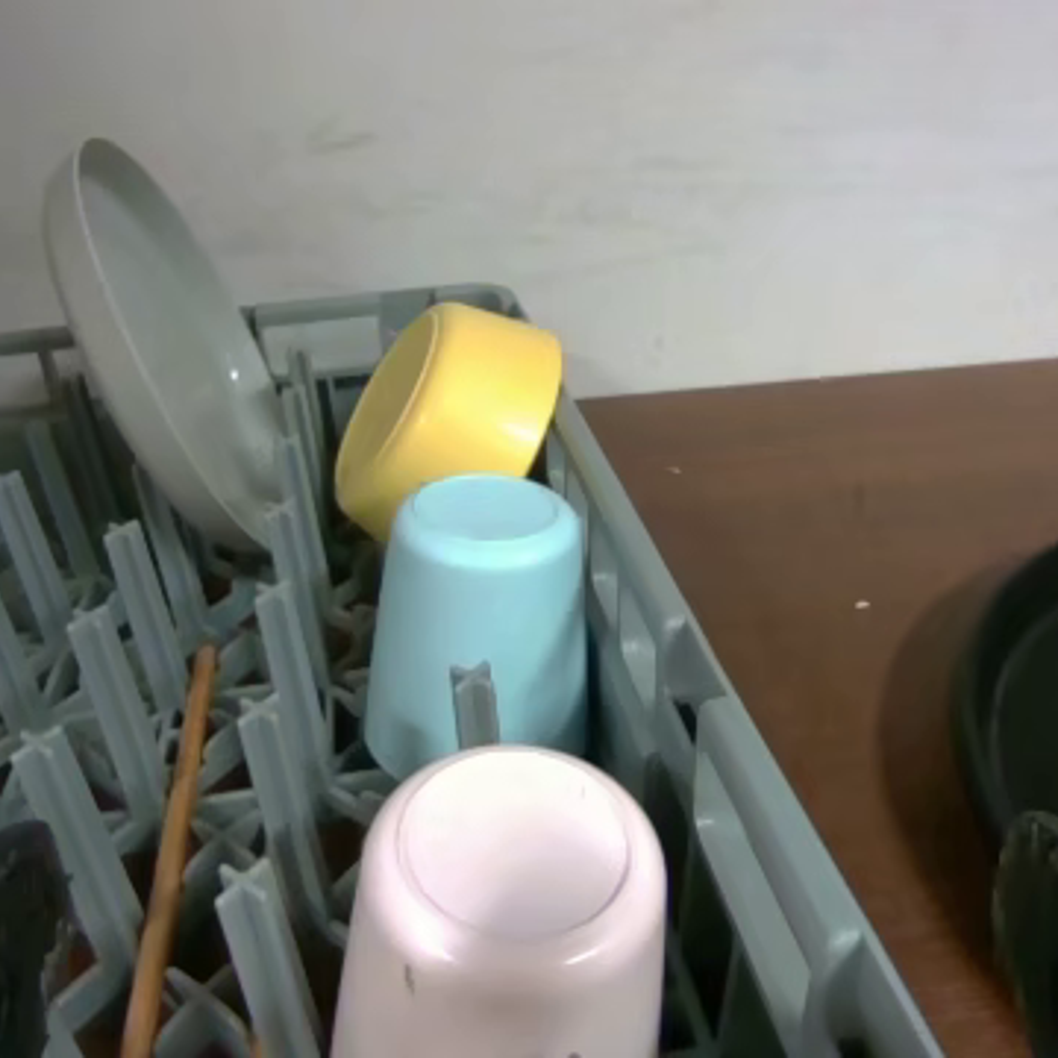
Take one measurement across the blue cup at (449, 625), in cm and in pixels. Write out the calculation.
Actual size ≈ 6.2 cm
Endpoints: (377, 625), (583, 625)
Size in the image = 583 - 377 = 206 px
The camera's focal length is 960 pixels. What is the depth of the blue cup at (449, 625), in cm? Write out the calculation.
Distance from the camera = focal length · actual size / size in the image = 960 · 6.2 / 206 = 28.9 cm
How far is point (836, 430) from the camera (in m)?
0.569
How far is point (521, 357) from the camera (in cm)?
37.4
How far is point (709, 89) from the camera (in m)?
0.544
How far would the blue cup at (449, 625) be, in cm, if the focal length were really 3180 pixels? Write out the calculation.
Distance from the camera = focal length · actual size / size in the image = 3180 · 6.2 / 206 = 95.7 cm
